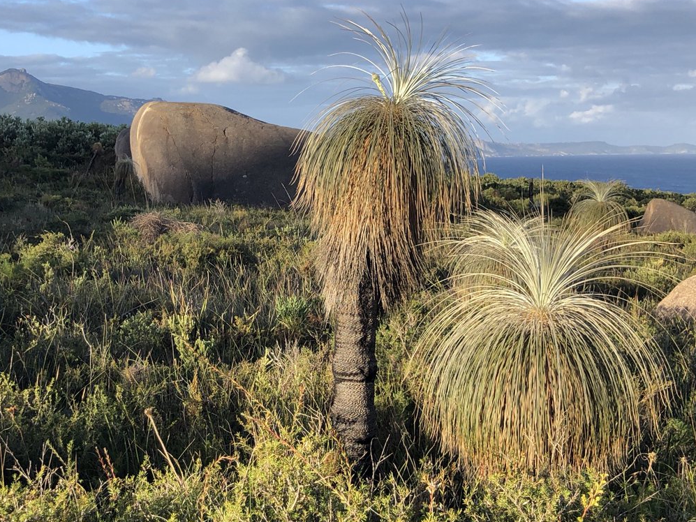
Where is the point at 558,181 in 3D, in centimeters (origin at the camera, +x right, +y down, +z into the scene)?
(661, -253, 1931)

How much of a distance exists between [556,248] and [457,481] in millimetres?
1484

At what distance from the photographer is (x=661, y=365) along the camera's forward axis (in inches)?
172

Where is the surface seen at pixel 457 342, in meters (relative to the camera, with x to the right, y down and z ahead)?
(0.65, 0.49, 3.63)

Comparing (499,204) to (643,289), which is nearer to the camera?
(643,289)

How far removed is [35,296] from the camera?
17.4 feet

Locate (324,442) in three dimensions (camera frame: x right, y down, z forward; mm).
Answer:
(-135, 1046, 3502)

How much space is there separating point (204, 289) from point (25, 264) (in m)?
1.84

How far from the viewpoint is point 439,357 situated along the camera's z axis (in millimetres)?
3595

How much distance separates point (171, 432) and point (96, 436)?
0.46 meters

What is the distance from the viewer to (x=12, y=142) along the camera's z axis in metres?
15.4

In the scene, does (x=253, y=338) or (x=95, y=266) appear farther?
(x=95, y=266)

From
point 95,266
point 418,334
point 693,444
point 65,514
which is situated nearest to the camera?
point 65,514

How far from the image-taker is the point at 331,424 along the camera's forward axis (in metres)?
3.54

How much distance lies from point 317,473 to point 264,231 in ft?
21.2

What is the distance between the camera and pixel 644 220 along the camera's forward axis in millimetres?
13553

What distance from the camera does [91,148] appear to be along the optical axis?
1545cm

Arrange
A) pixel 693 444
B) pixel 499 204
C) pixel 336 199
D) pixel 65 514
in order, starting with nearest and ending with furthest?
1. pixel 65 514
2. pixel 336 199
3. pixel 693 444
4. pixel 499 204

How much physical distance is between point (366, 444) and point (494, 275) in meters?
1.18

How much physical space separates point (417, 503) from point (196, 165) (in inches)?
406

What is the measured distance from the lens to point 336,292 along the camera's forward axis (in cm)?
318

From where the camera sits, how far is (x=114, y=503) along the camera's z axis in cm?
282

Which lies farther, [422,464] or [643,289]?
[643,289]
